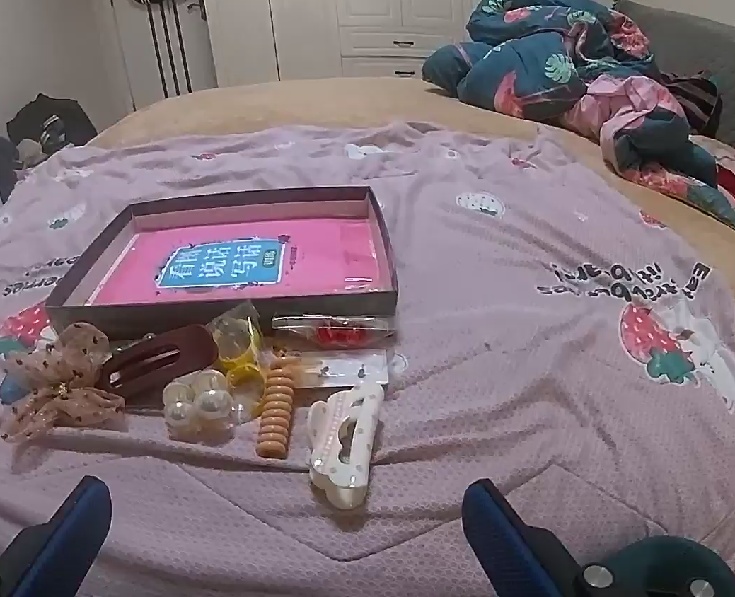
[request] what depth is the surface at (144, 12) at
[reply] 2.488m.
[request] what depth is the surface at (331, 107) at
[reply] 1.138m.
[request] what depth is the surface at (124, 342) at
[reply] 0.321m.
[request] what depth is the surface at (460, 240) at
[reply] 0.459m.
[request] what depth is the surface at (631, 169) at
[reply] 0.776m.
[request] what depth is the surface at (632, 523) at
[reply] 0.213m.
